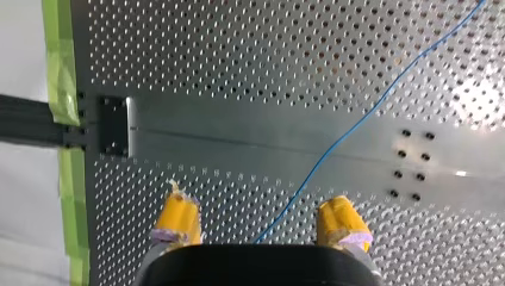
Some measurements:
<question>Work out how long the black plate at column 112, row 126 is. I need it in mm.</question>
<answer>95mm</answer>
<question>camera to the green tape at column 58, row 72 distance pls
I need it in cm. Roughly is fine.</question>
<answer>58cm</answer>
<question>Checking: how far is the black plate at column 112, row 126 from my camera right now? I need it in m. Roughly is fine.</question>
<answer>0.58m</answer>
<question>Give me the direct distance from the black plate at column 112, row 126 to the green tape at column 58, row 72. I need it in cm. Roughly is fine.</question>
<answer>12cm</answer>
